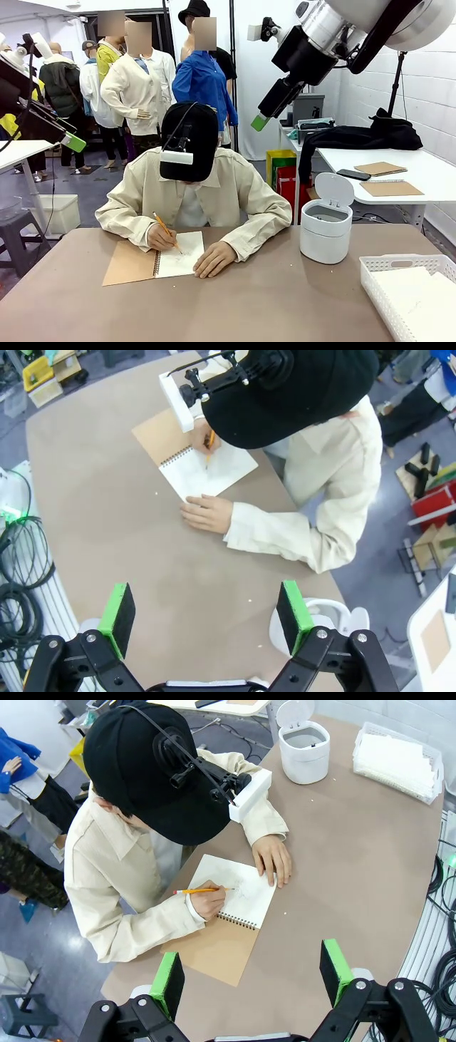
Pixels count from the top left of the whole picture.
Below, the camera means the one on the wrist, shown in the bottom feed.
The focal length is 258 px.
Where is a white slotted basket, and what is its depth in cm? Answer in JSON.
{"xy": [435, 774], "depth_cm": 57.2}
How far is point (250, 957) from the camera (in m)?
0.55
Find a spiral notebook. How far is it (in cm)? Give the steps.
Pixel: (235, 913)
Endpoints: (197, 970), (244, 864)
Span in pixels = √((244 - 197)² + (970 - 864)²) = 116 px
Actual span ≈ 27.9 cm
Depth = focal length · actual span / span in pixels = 258 · 27.9 / 116 = 62.1 cm
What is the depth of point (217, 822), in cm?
38.5
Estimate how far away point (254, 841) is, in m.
0.61
